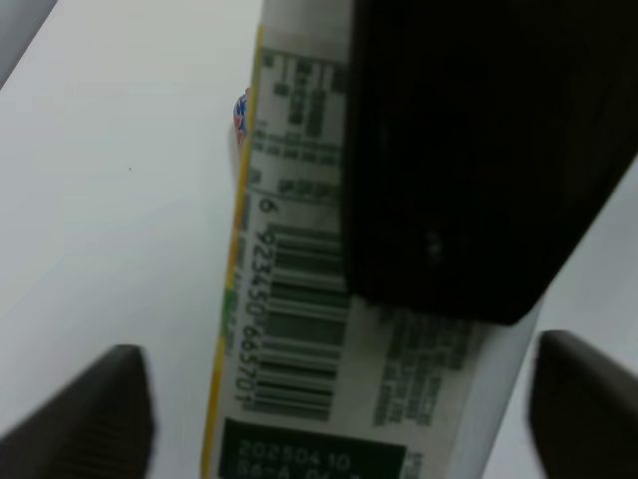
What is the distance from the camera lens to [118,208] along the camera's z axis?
42.8 cm

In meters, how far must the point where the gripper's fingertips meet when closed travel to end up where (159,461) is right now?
0.29

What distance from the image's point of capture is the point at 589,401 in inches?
3.83

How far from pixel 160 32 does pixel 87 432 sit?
42.9cm

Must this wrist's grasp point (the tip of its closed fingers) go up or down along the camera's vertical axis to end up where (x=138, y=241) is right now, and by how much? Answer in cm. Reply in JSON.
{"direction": "up", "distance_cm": 2.7}

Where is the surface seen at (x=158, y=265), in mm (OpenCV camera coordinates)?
(-110, 17, 408)

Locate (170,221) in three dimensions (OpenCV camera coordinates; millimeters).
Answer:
(-103, -14, 416)

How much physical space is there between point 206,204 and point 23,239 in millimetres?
139

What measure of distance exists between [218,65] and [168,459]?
10.68 inches

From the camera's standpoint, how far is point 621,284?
34.0cm

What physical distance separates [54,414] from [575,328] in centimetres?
30.7

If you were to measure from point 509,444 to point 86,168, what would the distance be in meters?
0.34

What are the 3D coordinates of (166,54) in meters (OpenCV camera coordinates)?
(-0.116, -0.140, 0.460)

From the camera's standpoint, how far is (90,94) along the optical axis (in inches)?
18.28

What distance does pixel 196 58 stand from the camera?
0.45 metres

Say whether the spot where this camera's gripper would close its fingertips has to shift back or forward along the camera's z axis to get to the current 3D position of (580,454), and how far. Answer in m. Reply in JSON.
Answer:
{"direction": "back", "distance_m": 0.018}

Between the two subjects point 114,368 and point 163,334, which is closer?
point 114,368

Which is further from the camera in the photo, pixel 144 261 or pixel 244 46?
pixel 244 46

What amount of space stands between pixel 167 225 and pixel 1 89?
19.8cm

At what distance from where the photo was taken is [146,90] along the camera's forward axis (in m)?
0.45

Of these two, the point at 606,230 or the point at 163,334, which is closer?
the point at 606,230

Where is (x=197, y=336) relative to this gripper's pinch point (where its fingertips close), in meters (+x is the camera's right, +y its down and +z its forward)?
(-0.082, 0.033, 0.266)

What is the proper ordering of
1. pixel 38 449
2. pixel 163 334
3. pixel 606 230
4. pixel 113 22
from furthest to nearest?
pixel 113 22 > pixel 163 334 > pixel 606 230 > pixel 38 449

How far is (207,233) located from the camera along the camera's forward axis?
407mm

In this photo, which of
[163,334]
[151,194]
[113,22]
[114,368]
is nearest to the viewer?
[114,368]

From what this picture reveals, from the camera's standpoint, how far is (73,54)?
1.574 ft

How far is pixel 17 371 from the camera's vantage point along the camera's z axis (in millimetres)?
406
